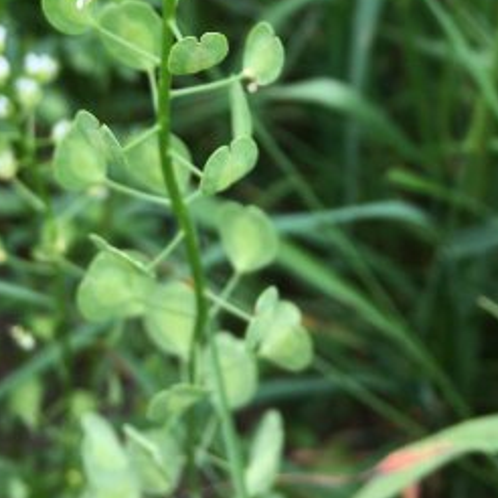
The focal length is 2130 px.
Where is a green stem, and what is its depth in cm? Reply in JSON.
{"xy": [167, 73], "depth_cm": 29.4}
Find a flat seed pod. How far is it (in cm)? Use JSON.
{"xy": [81, 154], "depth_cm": 31.7}
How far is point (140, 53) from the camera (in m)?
0.310
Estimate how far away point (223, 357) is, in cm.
34.3
